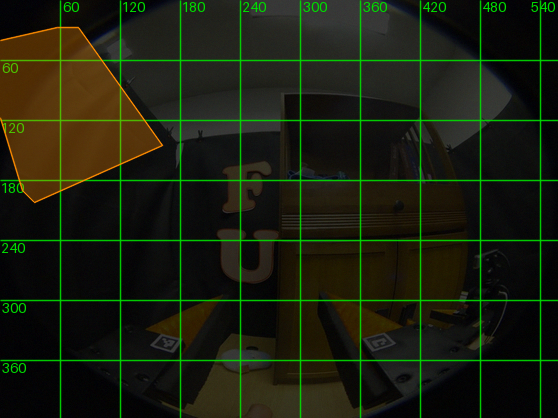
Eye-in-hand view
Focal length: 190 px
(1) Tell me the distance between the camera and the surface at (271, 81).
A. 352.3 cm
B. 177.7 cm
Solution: B.
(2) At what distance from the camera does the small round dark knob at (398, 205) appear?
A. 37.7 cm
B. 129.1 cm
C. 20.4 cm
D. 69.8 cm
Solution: A.
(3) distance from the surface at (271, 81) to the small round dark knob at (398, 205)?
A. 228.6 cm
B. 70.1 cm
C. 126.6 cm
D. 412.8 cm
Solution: A.
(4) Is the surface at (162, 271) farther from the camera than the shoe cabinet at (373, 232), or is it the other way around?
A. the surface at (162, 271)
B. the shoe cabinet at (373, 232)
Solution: A.
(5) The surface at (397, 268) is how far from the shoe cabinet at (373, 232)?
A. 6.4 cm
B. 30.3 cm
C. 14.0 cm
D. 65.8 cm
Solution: C.
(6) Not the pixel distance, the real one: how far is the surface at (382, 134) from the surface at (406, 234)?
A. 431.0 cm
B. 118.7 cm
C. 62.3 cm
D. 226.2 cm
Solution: C.
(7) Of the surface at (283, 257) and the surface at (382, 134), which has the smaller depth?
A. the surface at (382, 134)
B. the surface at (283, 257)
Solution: B.
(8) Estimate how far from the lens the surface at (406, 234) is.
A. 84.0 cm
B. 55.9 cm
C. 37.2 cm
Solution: C.
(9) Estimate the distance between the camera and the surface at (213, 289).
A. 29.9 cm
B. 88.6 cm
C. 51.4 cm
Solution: B.
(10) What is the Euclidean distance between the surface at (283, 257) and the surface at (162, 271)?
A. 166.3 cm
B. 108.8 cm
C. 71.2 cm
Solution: C.
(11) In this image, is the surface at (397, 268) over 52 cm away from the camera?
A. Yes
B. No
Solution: B.
